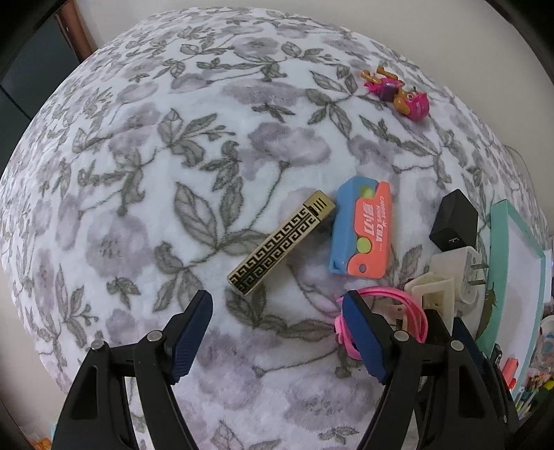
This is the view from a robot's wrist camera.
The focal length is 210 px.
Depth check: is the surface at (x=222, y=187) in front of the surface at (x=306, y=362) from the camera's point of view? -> Nope
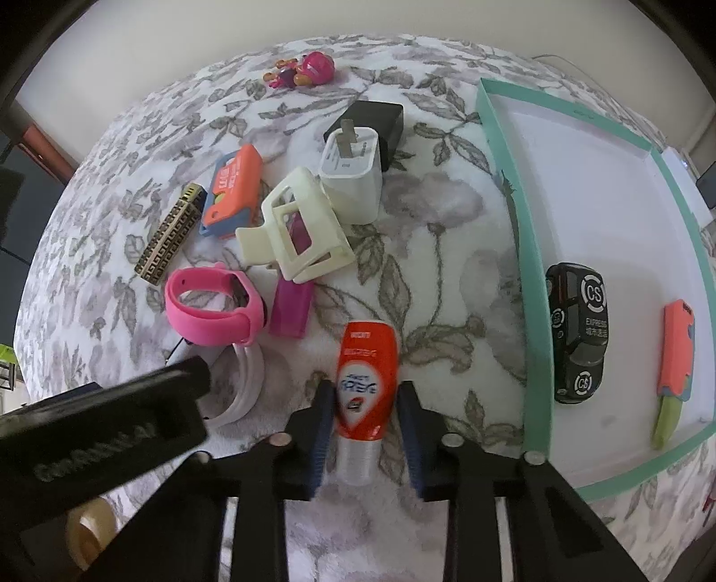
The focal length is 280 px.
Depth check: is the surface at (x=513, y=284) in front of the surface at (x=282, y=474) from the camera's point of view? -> Nope
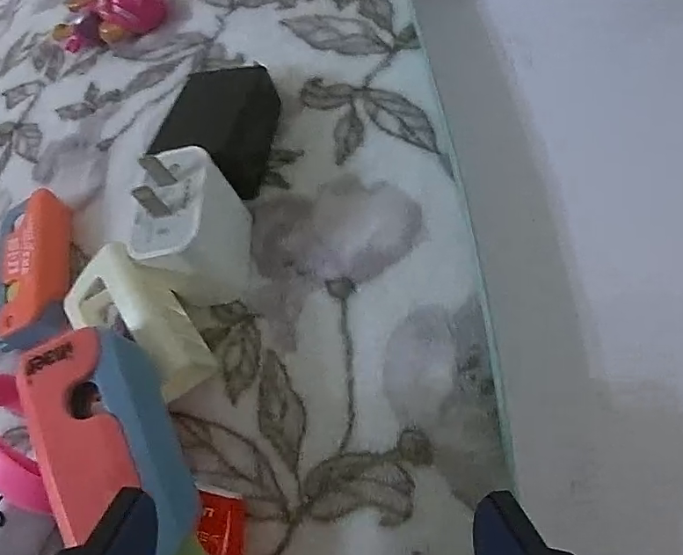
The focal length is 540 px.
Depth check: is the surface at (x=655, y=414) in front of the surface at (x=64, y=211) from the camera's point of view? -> Yep
